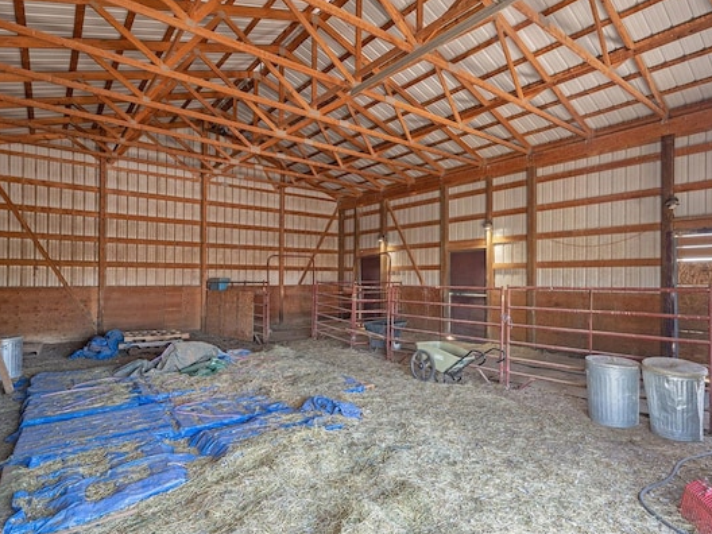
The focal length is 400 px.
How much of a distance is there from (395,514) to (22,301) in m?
10.4

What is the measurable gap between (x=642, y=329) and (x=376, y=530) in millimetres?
6713

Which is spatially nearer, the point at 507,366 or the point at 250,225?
the point at 507,366

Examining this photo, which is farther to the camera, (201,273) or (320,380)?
(201,273)

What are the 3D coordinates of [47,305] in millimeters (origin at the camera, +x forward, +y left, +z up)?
(9485, 7237, -905)

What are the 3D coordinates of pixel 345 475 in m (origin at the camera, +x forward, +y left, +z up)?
(3.00, 0.07, -1.58)

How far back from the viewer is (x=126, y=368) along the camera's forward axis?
20.2 ft

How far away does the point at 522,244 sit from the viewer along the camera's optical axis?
8.95m

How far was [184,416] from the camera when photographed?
424 cm

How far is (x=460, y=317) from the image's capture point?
10.2 meters

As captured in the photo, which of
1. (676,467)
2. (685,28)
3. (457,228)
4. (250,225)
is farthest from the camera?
(250,225)

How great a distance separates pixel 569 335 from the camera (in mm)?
8000

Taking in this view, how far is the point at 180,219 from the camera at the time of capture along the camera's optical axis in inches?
454

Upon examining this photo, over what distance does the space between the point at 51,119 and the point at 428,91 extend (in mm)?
8067

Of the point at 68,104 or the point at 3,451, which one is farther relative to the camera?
the point at 68,104

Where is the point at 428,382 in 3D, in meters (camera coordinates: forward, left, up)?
(5.67, -1.04, -1.65)

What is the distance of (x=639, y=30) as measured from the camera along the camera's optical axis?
5.36 metres

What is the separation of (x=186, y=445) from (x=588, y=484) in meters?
3.32

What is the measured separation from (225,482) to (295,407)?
5.51 feet

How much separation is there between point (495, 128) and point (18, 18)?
26.6 feet

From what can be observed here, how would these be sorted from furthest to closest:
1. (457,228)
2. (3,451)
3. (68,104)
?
1. (457,228)
2. (68,104)
3. (3,451)

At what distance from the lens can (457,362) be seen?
5.45 m

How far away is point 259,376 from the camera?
5.88 meters
